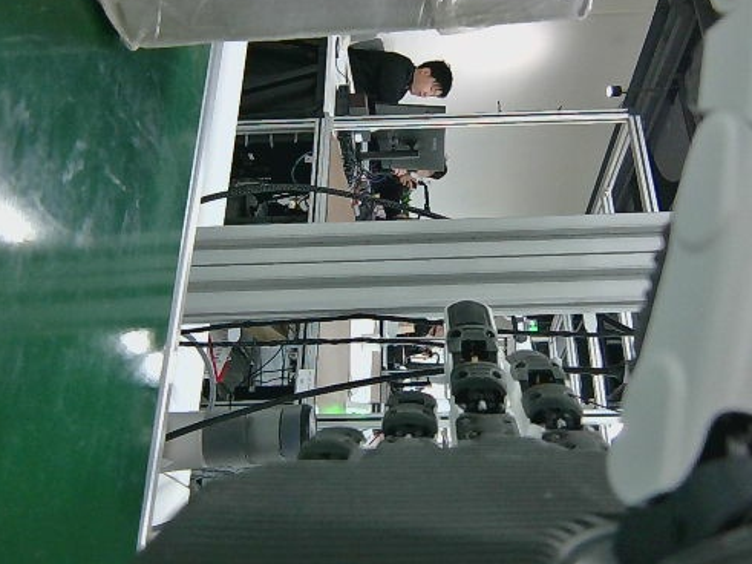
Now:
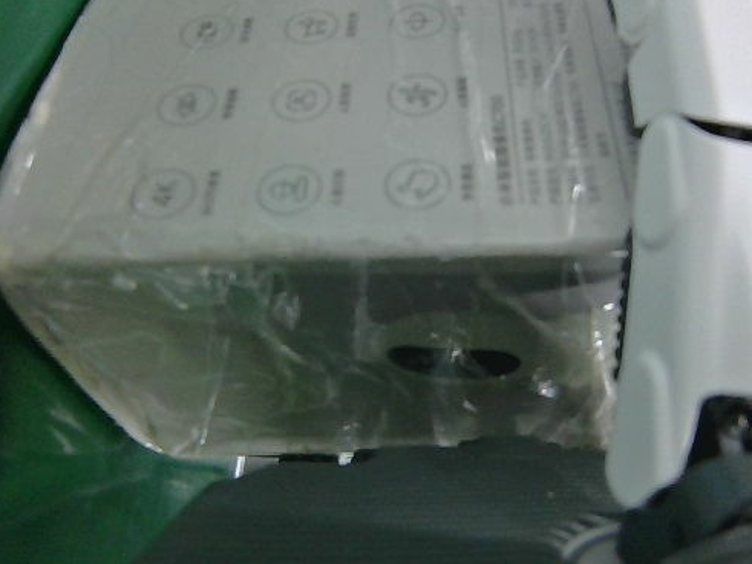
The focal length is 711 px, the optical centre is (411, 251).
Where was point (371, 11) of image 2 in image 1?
out of view
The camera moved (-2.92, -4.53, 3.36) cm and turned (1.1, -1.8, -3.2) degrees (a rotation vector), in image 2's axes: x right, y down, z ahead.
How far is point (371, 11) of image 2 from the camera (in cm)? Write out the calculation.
Same point in image 1: out of view, so can't triangulate
Estimated depth ≈ 13.5 cm
